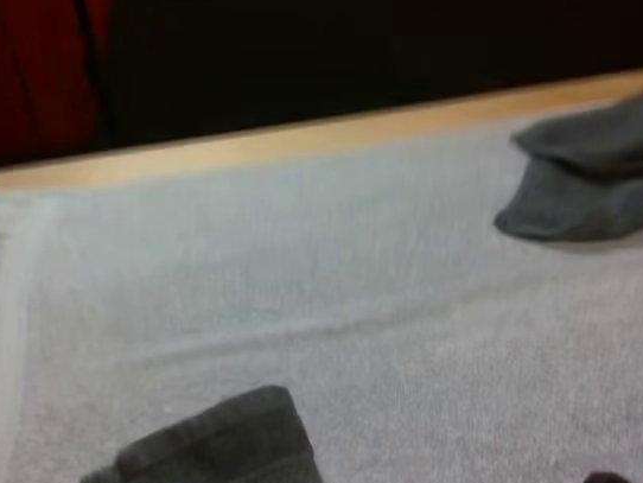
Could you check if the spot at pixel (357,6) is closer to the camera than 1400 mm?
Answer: yes
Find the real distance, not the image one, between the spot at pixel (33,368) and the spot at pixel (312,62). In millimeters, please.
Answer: about 441 mm
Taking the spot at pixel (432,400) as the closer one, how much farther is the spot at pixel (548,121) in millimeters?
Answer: about 176 mm
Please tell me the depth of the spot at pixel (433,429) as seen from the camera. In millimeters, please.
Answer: about 386 mm
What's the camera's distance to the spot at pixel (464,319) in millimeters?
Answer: about 443 mm
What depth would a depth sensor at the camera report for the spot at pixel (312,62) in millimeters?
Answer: about 747 mm
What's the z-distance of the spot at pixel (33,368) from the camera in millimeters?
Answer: about 427 mm
